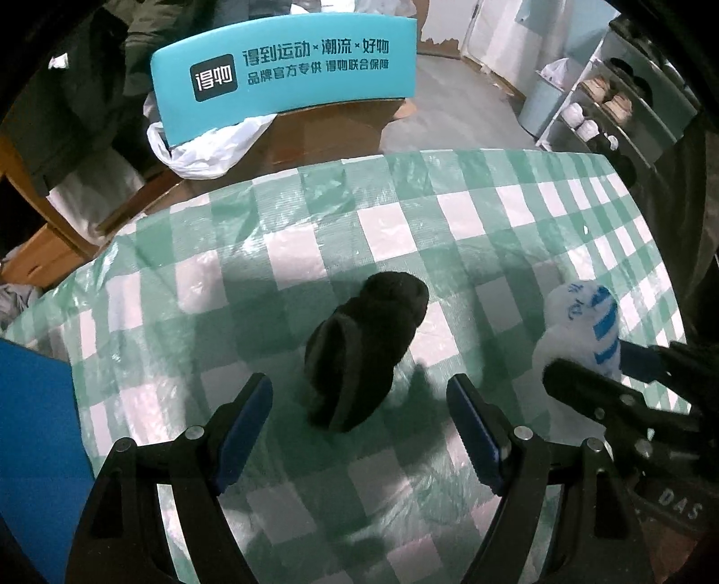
Quick check: how far is the point at (579, 345) from the white plastic bag seen at (207, 148)? Answer in a sentence.
Answer: The distance is about 14.9 in.
Checking: how far is the point at (416, 275) from the point at (236, 269)? Answer in a sentence.
Answer: I'd say 4.2 in.
Quick one: the white plastic bag seen at (207, 148) or the point at (416, 275), which is farther out from the camera? Answer in a sentence.
Answer: The white plastic bag seen at (207, 148) is further.
Tell me which of the point at (265, 343) and the point at (579, 345) sits nearer to the lens. Answer in a sentence.
Answer: The point at (579, 345) is in front.
How much distance separates the camera from the point at (236, 269)? Tell me briefly.
Answer: Maybe 5.8 in.
Checking: how far is the point at (594, 318) from my camera right now? Tell me briefly.
Answer: About 3.4 in.
Could you estimate how far the point at (336, 256) is from the camera? Tell me briefly.
Answer: Somewhere near 6.3 in.
